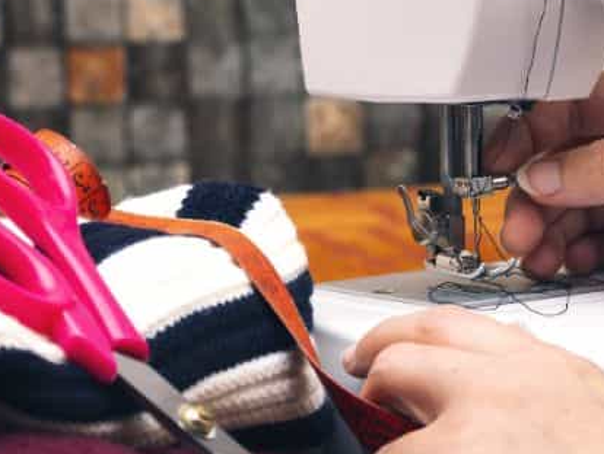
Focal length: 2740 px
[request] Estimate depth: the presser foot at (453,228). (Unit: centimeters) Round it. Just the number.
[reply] 97
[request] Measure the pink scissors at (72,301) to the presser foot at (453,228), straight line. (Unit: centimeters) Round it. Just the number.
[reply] 27
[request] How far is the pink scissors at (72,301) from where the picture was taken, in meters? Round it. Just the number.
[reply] 0.72
